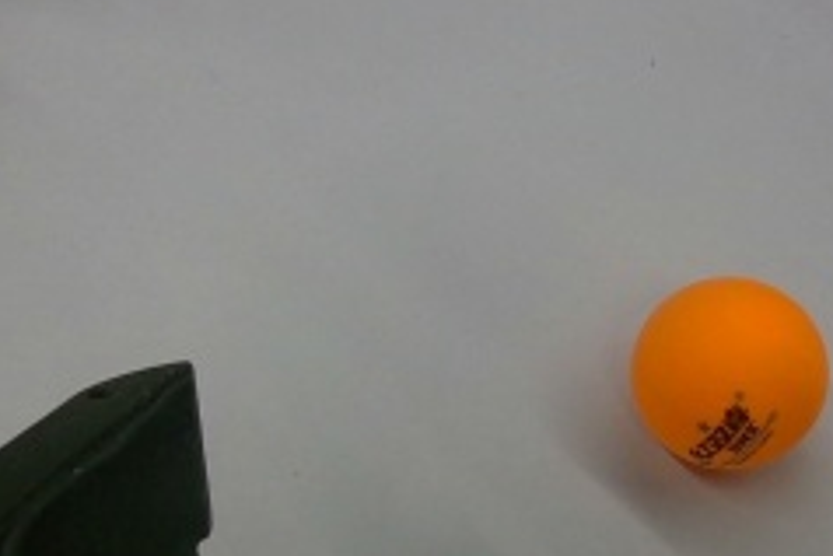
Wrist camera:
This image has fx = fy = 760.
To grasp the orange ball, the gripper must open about 3.8 centimetres.
